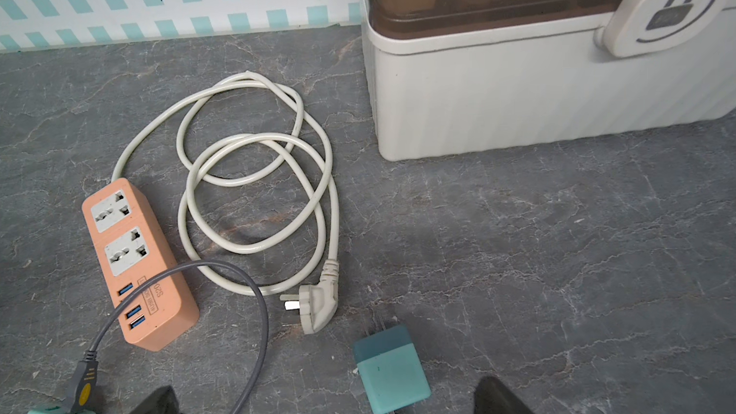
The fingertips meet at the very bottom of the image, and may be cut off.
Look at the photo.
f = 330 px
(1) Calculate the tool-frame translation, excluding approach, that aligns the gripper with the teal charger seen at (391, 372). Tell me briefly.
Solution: Shift 47 millimetres right and 93 millimetres down.
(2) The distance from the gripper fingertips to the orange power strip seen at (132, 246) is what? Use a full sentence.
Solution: The distance from the fingertips to the orange power strip seen at (132, 246) is 261 millimetres.
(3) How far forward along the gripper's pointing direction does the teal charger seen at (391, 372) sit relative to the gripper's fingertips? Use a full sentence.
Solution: Projected onto the approach axis, the distance from the fingertips to the teal charger seen at (391, 372) comes to 95 millimetres.
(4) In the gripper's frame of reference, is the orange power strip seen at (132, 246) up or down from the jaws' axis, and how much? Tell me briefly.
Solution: The gripper should go 57 millimetres down.
